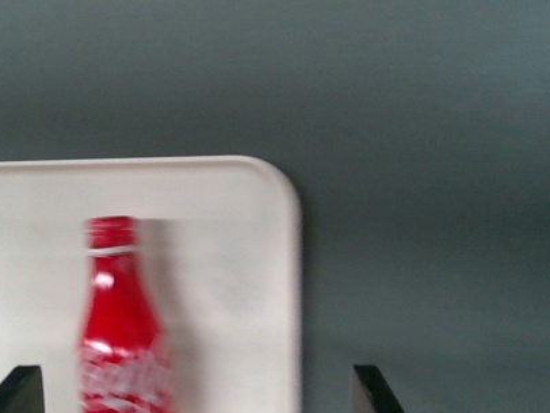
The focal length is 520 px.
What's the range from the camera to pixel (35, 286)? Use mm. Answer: 332 mm
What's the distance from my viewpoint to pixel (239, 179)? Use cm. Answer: 31.8 cm
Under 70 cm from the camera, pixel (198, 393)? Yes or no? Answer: yes
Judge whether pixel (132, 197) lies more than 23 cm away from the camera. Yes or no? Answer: yes
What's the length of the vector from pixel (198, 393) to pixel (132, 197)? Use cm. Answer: 12.8 cm
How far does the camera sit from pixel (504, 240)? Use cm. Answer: 30.2 cm
